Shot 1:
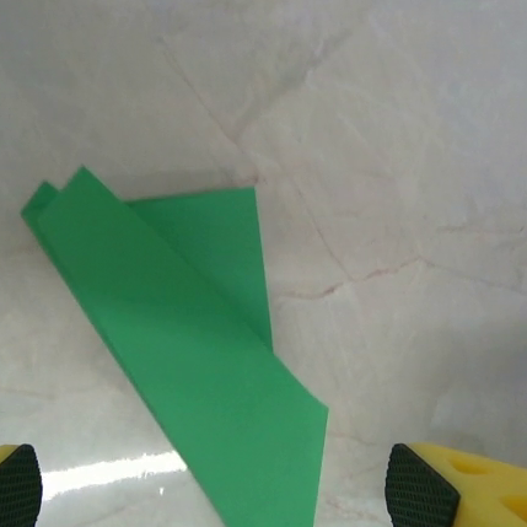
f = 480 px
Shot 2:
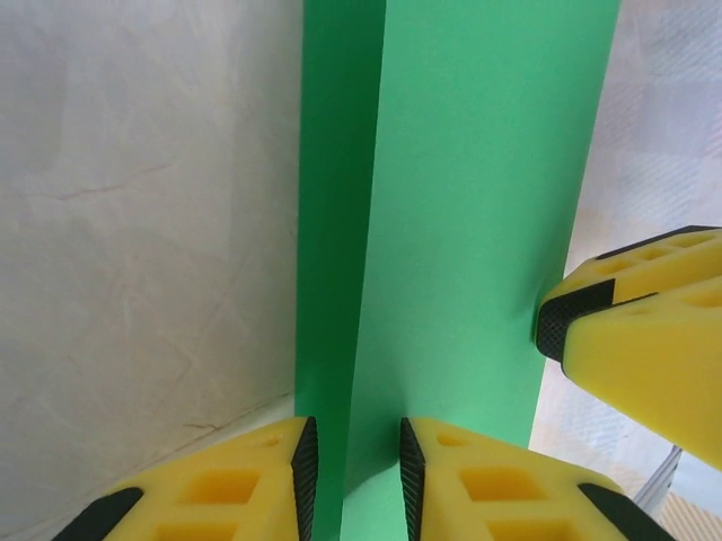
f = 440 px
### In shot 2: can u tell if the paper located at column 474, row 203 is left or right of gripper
Going by the photo, right.

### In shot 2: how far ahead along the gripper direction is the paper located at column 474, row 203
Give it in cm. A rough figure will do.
Approx. 2 centimetres.

